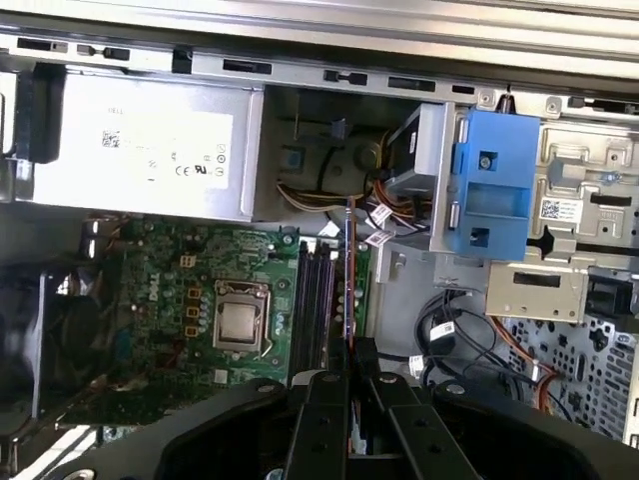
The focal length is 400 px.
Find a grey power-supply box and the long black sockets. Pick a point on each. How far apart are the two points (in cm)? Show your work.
Grey power-supply box: pixel (150, 150), depth ≈ 22.8 cm
Long black sockets: pixel (318, 300), depth ≈ 37.1 cm
Gap across the image ≈ 14.4 cm
Depth gap = 37.1 − 22.8 = 14.3 cm
Straight-line distance = √(gap across the image² + depth gap²) = √(14.4² + 14.3²) = 20.3 cm
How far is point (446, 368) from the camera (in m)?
0.378
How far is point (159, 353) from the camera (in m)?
0.380
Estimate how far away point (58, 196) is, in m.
0.229
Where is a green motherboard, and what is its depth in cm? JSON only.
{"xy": [170, 291], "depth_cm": 37.0}
